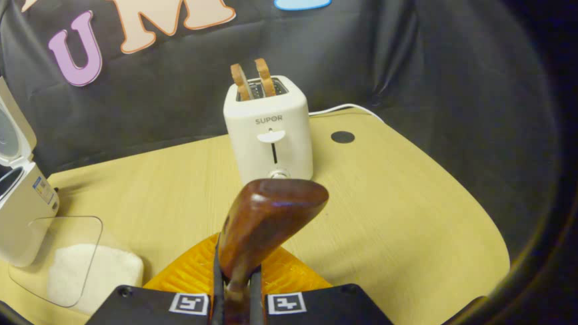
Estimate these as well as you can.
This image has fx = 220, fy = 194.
Prompt: Tell me if the wooden spoon located at (x=265, y=220) is beyond 4 in from the camera. Return a boolean.
Response: False

Prompt: So how far is the toaster located at (x=269, y=127) from the desk located at (x=399, y=217) (inches)?
Response: About 9.8 in.

Prompt: Report the depth value at the spot at pixel (x=187, y=26). Answer in inches.
Response: About 17.3 in.

Prompt: Can you tell how far the spot at pixel (x=271, y=298) is from the camera (inches)?
Response: About 2.8 in.

Prompt: If I'm looking through this camera, how far away is the desk located at (x=399, y=217) (inches)?
Response: About 11.4 in.

Prompt: Tell me how far into the scene the toaster located at (x=269, y=127) sits, measured from the camera. Answer in inches.
Response: About 11.4 in.

Prompt: How far from the camera would you say the spot at pixel (x=120, y=242) is (inches)?
Response: About 10.4 in.

Prompt: How far away from the viewer does the spot at pixel (x=192, y=4) sit (inches)?
Response: About 15.6 in.

